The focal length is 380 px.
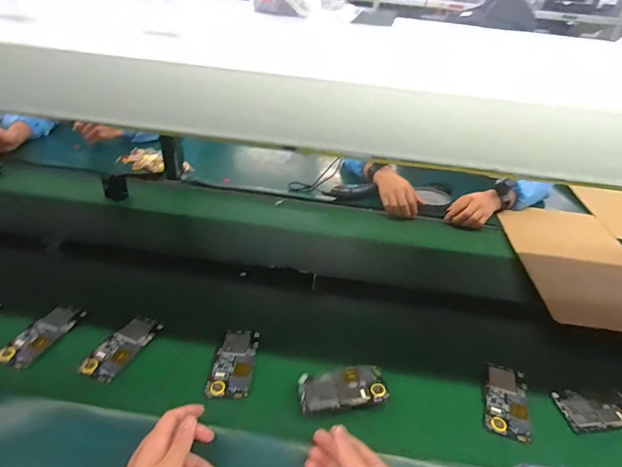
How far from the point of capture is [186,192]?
107.1 cm

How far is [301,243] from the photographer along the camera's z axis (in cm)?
94.9

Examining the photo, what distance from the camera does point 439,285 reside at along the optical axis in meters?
0.896

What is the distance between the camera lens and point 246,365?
0.608 metres

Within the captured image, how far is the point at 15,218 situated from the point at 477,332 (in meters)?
1.217

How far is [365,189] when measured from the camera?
104.8cm

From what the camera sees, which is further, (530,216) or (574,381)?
(530,216)

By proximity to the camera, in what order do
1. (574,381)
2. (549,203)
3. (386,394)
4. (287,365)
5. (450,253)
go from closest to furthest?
(386,394) → (287,365) → (574,381) → (450,253) → (549,203)

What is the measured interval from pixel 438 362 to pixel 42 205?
3.649ft

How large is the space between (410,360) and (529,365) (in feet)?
0.983

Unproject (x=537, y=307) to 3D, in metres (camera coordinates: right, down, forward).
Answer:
(0.477, 0.155, 0.776)

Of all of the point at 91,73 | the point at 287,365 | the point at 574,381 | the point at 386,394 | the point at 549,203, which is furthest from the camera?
the point at 549,203

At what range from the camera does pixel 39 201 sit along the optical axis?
1.095m

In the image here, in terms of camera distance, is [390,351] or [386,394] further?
[390,351]

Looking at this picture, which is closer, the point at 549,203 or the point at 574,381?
the point at 574,381

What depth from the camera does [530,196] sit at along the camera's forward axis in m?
1.066

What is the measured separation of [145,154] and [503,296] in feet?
3.476

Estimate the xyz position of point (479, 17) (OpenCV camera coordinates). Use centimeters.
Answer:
(41.9, -53.5, 92.3)

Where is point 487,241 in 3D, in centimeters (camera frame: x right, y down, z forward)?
(45.0, 2.1, 94.4)

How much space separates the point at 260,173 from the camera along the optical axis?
1330mm

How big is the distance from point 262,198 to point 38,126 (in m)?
0.820

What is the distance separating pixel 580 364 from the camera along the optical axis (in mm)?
707

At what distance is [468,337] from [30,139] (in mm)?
1387
